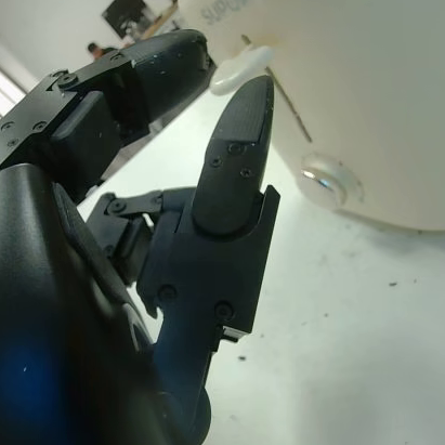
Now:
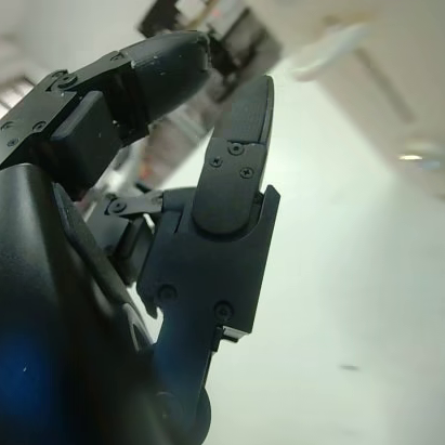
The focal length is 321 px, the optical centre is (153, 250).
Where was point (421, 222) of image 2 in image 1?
[319, 232]
